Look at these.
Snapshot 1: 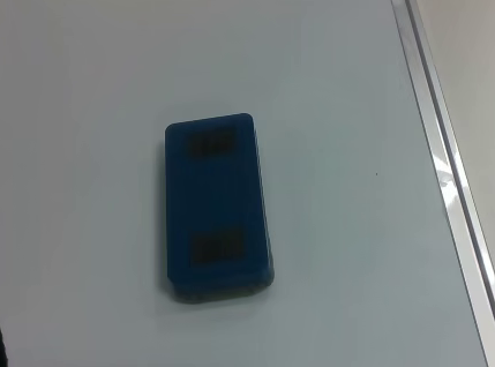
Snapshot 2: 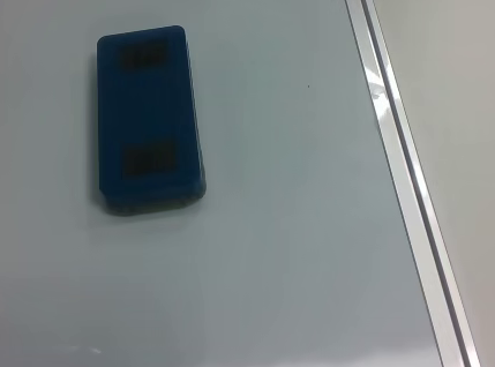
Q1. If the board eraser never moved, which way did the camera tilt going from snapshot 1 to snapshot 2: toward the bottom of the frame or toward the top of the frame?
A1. toward the bottom of the frame

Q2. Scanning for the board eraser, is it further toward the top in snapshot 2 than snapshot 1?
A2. yes

